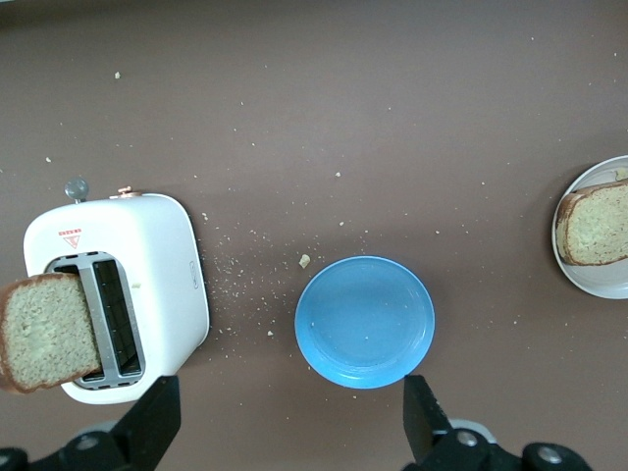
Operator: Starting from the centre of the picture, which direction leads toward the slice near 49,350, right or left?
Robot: Left.
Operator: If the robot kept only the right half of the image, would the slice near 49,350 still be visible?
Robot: No.
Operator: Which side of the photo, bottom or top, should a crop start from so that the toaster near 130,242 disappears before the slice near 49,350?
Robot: Top.
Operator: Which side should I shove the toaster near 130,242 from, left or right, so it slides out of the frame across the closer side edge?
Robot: Right.
